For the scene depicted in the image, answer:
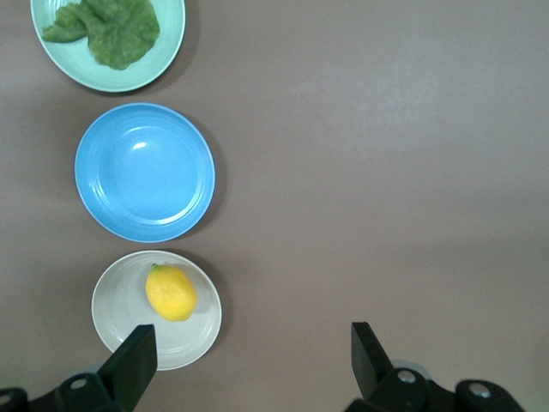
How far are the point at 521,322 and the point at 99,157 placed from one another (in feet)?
2.34

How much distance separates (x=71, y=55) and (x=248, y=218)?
33.2cm

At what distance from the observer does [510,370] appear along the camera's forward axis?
558mm

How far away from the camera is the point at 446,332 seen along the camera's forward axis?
0.54 meters

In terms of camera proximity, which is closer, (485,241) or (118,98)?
(118,98)

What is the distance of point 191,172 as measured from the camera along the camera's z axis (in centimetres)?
48.2

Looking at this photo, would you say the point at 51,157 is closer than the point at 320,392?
Yes

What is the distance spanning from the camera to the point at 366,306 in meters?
0.53

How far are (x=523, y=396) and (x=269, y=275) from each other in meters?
0.49

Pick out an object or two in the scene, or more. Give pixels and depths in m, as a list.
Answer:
- lemon [171, 293]: 0.461 m
- lettuce [107, 26]: 0.439 m
- beige plate [120, 312]: 0.522 m

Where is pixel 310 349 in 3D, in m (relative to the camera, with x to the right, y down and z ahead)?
(0.056, 0.234, 0.545)

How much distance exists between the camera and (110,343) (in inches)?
20.33

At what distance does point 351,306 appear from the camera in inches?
20.96

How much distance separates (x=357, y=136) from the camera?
0.49 metres

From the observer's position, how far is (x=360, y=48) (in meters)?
0.47

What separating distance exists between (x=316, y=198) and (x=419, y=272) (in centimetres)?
20.4

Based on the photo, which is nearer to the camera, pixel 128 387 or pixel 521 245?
pixel 128 387

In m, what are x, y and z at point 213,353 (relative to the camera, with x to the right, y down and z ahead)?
(-0.105, 0.240, 0.544)
